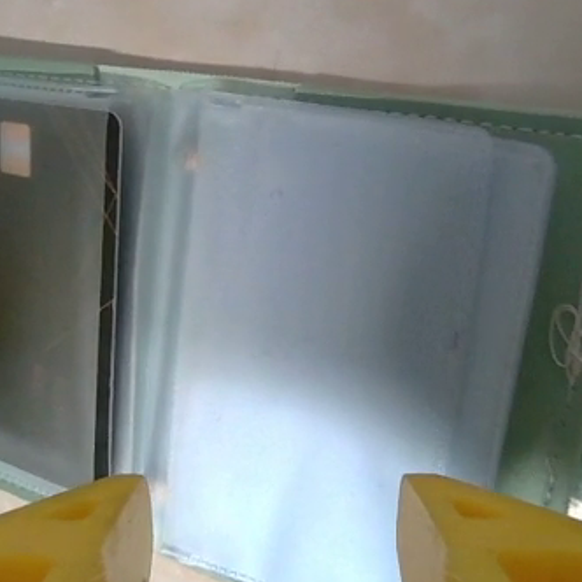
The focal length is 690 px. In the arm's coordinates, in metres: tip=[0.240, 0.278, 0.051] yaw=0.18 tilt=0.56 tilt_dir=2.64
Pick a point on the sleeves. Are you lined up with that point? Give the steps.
Sleeves: at (323, 346)
Going straight down, the gripper lands at: (367, 412)
Error right in the image: about -0.009 m
Error up in the image: about 0.012 m
Image right, in the arm's axes = (cos(yaw), sin(yaw)) = (cos(0.18), sin(0.18)) = (0.984, 0.179)
Image up, in the arm's axes = (-sin(yaw), cos(yaw)) = (-0.179, 0.984)
Move = error right * image right + error up * image up = -0.009 * (0.984, 0.179) + 0.012 * (-0.179, 0.984) = (-0.011, 0.010) m
Target = tip + move = (0.240, 0.278) + (-0.011, 0.010) = (0.229, 0.288) m
Length of the move = sqrt((-0.011)^2 + 0.010^2) = 0.015 m
Lined up (within 0.02 m)? 0.015 < 0.02, so yes
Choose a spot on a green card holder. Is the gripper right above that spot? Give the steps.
Green card holder: at (577, 258)
Going straight down, the gripper lands at: (367, 412)
Error right in the image: about 0.035 m
Error up in the image: about 0.031 m
Image right, in the arm's axes = (cos(yaw), sin(yaw)) = (cos(0.18), sin(0.18)) = (0.984, 0.179)
Image up, in the arm's axes = (-sin(yaw), cos(yaw)) = (-0.179, 0.984)
Move = error right * image right + error up * image up = 0.035 * (0.984, 0.179) + 0.031 * (-0.179, 0.984) = (0.029, 0.037) m
Target = tip + move = (0.240, 0.278) + (0.029, 0.037) = (0.269, 0.315) m
Length of the move = sqrt(0.029^2 + 0.037^2) = 0.047 m
Lined up (within 0.02 m)? 0.047 >= 0.02, so no
